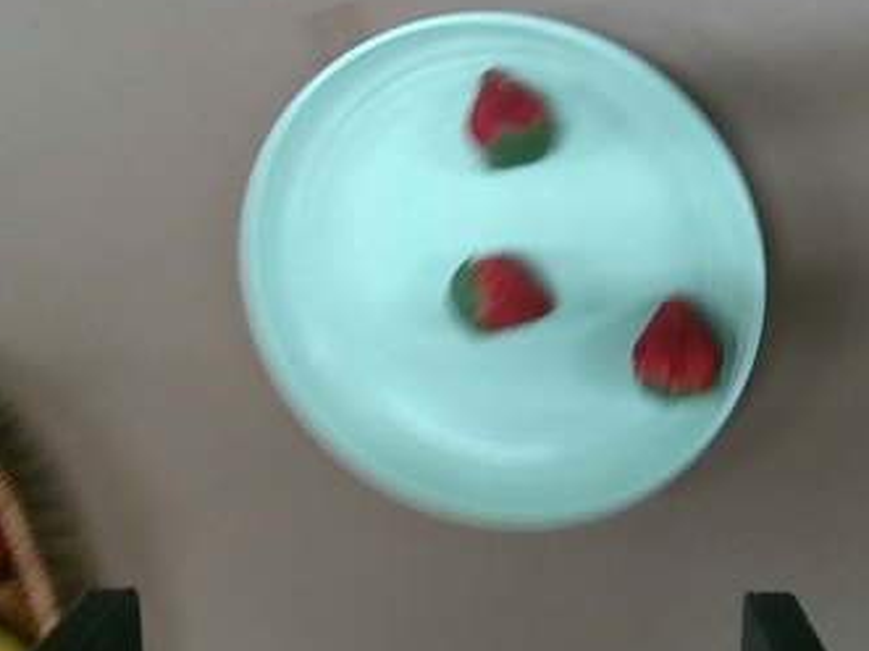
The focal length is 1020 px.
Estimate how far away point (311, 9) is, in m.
0.39
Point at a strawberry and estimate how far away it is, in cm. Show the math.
Pixel: (678, 355)
Edges: (654, 393), (704, 318)
Span in pixels = sqrt((704 - 654)^2 + (393 - 318)^2) = 90 px
Actual span: about 3.2 cm
Distance from the camera = focal length * actual span / span in pixels = 1020 * 3.2 / 90 = 36.3 cm
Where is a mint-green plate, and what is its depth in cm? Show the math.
Pixel: (510, 429)
Edges: (242, 270), (762, 270)
Span in pixels = 762 - 242 = 520 px
Actual span: about 19.4 cm
Distance from the camera = focal length * actual span / span in pixels = 1020 * 19.4 / 520 = 38.1 cm
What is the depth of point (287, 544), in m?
0.46
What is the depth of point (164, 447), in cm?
45.9
